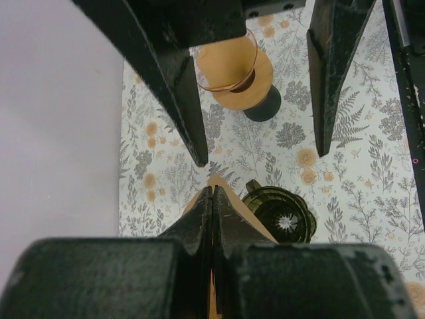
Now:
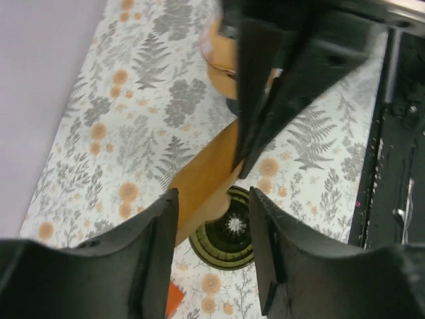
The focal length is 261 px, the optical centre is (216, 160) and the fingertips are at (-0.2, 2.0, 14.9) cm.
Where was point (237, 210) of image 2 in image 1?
[280, 208]
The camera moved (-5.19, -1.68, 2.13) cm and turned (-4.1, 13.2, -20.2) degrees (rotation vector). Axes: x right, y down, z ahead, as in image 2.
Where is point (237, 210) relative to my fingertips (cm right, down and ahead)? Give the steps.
Same point in image 1: (280, 208)
Lens distortion: small
Corrected for the turn = (280, 208) rotated by (4.1, -13.2, 20.2) degrees = (203, 196)
Shift in x = 203 - 237 = -34 px
Pixels from centre = 203 - 216 = -13 px
Depth = (focal length × move right - pixels from centre × move ahead) / shift = (261 × (-5.19) - (-13) × 2.13) / (-34) = (-1354.59 - (-27.69)) / (-34) = -1326.9 / (-34) = 39.0 cm
Right of the camera = (x - centre x) × depth / focal length = (237 - 216) × 39.0 / 261 = 3.1 cm
Down from the camera = (y - centre y) × depth / focal length = (210 - 160) × 39.0 / 261 = 7.5 cm
From the fingertips = (right, down, depth) - fingertips = (3.1, 7.5, 39.0) - (-0.2, 2.0, 14.9) = (3.3, 5.5, 24.1) cm
Would closing now pinch that exact spot? no
